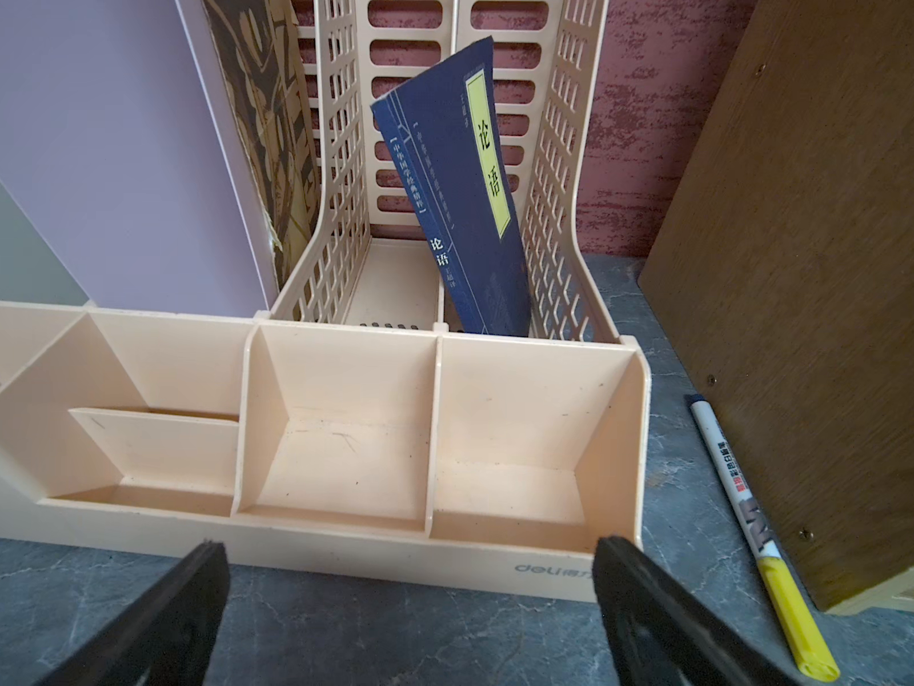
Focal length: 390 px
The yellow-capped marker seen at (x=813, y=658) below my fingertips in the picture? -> Yes.
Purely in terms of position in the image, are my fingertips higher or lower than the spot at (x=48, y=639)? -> The fingertips are higher in the image.
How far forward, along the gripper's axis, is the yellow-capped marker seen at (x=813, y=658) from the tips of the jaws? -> 2.2 cm more.
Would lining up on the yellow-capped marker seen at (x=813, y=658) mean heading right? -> Yes
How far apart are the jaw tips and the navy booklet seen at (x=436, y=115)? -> Looks like 17.8 cm.
